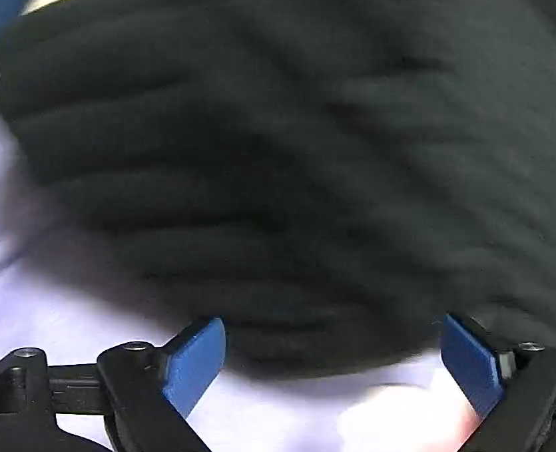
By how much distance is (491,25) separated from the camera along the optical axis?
355 millimetres

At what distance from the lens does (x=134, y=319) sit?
244 mm

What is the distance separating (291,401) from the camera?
0.784 feet

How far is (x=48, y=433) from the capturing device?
0.068 meters

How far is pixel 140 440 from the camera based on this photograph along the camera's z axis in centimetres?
7.2

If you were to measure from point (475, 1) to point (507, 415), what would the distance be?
0.391m

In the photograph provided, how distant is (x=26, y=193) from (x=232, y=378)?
0.156 m

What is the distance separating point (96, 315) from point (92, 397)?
0.158 metres

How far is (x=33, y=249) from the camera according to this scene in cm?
25.2

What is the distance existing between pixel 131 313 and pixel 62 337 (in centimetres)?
3.9

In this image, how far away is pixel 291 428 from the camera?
0.234m

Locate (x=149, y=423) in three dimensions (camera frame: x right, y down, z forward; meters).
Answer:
(-0.022, 0.033, 0.077)

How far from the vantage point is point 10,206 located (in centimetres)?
25.8

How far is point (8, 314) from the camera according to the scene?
0.232 meters

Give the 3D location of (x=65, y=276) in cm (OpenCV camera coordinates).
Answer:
(-11.3, 2.7, 24.8)

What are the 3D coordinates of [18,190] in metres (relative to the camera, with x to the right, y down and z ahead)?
(-0.152, -0.019, 0.263)
